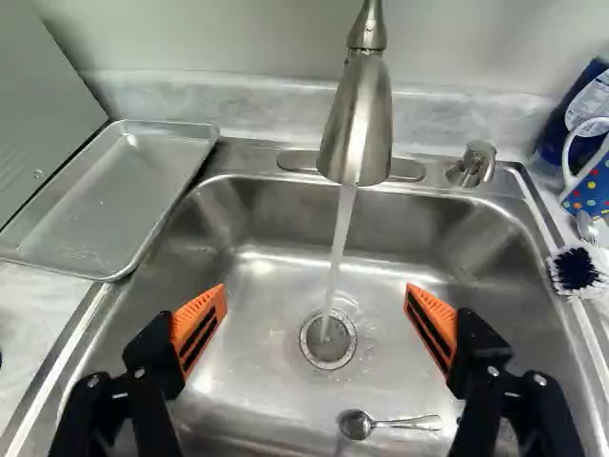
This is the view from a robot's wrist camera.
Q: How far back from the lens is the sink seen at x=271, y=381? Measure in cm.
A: 42.3
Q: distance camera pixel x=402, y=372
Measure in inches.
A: 16.8
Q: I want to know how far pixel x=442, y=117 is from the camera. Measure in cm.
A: 39.5
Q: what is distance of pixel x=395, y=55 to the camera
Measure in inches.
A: 14.0
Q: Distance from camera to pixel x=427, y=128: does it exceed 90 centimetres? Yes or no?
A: no
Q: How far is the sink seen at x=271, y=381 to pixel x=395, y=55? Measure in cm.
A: 59.8
